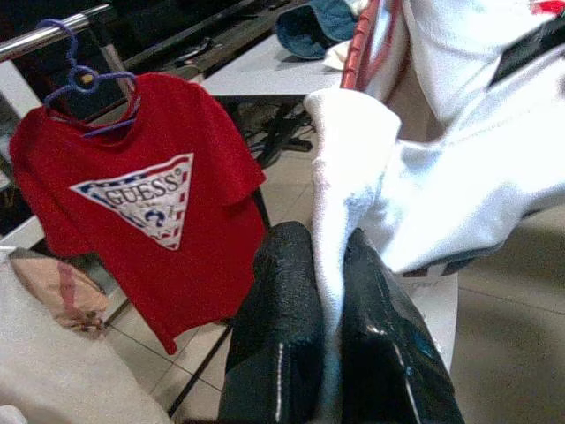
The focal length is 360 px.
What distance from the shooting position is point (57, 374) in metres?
0.55

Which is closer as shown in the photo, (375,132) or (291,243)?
(291,243)

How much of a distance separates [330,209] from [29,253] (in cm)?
49.3

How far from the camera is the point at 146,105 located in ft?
2.04

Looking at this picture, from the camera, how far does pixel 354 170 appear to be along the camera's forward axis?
0.08m

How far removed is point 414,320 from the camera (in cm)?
6.4

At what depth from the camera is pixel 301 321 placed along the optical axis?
0.196ft

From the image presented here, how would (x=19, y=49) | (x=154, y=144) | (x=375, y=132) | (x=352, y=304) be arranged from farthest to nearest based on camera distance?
(x=154, y=144) → (x=19, y=49) → (x=375, y=132) → (x=352, y=304)

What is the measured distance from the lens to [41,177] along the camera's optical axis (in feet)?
2.11

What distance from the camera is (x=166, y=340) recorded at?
3.059ft

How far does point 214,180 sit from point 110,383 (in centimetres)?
40.7

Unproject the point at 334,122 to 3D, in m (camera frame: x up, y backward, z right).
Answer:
(0.021, -0.086, 0.011)

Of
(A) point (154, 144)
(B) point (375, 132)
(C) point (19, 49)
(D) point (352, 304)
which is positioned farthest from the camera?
(A) point (154, 144)

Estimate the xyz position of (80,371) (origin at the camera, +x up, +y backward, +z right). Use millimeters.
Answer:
(-253, -569, -332)

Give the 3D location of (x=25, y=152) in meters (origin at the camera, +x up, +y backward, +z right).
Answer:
(0.103, -0.613, -0.455)

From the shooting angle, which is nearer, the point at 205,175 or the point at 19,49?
the point at 19,49

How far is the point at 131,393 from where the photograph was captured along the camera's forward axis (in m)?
0.65

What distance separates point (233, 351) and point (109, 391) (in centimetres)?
69.1

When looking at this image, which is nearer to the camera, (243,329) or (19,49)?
(243,329)

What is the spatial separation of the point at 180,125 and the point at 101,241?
30.1 cm

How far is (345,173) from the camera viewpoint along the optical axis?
3.00 inches

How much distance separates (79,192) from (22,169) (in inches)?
3.72
